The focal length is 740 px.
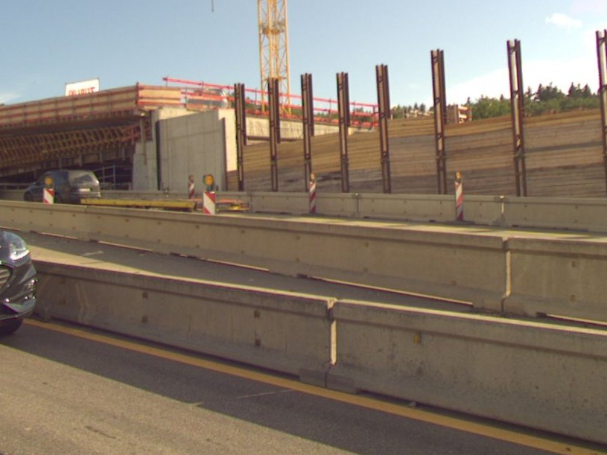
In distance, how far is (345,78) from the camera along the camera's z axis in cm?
3054

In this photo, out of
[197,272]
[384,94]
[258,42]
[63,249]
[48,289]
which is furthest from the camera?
[258,42]

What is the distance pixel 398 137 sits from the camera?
2866cm

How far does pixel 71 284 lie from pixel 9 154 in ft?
156

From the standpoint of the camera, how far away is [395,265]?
30.8ft

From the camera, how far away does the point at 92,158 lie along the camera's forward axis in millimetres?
45441

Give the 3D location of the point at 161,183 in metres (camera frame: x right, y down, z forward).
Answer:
(-7.53, -2.25, 39.14)

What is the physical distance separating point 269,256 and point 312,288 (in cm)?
169

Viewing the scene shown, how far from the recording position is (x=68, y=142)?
1826 inches

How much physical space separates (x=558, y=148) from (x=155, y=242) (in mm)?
15551

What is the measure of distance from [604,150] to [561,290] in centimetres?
1785

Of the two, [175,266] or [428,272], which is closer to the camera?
[428,272]

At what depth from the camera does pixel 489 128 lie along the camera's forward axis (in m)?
26.2

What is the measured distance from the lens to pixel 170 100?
1570 inches

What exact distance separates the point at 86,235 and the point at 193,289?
8.08 meters

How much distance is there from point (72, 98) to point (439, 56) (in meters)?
23.8

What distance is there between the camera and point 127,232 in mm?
15758

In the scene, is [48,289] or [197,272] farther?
[197,272]

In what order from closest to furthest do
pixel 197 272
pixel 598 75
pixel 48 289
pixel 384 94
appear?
pixel 48 289, pixel 197 272, pixel 598 75, pixel 384 94

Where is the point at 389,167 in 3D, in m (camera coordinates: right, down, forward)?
(3.35, -2.29, 28.97)

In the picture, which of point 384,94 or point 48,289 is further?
point 384,94

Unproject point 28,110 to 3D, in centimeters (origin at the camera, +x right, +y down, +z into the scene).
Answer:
(-1701, -705, 4552)

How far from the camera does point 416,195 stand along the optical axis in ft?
92.8
